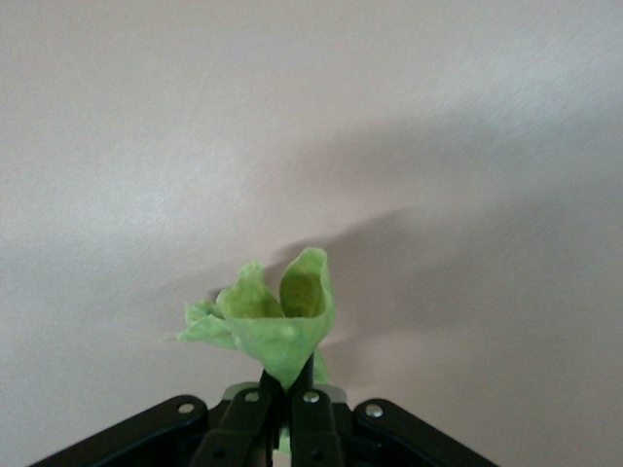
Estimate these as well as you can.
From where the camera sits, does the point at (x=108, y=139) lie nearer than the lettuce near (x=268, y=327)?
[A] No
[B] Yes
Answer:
A
